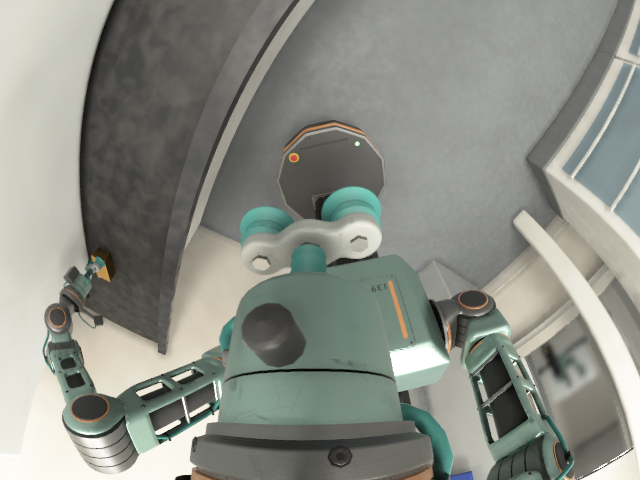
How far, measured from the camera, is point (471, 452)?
83.7 centimetres

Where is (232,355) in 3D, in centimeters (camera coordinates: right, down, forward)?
(-2.3, 3.1, 5.7)

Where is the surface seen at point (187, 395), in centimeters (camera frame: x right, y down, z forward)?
(-20.6, 24.2, 28.3)

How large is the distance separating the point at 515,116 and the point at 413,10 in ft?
3.217

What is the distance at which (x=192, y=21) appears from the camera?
24.4 centimetres

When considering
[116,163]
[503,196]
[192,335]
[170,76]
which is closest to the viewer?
[170,76]

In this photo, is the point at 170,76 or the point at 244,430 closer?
the point at 244,430

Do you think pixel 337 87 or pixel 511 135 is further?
pixel 511 135

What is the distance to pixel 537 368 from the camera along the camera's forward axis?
1.305m

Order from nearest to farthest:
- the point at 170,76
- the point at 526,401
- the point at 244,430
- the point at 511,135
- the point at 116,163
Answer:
1. the point at 244,430
2. the point at 526,401
3. the point at 170,76
4. the point at 116,163
5. the point at 511,135

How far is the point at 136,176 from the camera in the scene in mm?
415

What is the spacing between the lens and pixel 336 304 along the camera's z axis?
0.200 ft

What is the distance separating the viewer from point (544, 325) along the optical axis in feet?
4.652

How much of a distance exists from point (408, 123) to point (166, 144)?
127.3 cm

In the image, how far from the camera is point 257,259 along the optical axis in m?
0.113

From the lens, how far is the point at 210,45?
27.9 cm

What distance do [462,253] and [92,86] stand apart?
243.3 cm

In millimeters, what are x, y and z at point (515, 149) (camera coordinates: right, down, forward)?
(1431, -663, 1281)

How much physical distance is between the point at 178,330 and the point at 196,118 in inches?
42.94

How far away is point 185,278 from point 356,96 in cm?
141.8

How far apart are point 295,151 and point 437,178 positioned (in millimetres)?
974

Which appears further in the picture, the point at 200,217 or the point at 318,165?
the point at 200,217

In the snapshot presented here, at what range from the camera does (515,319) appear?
1785 mm
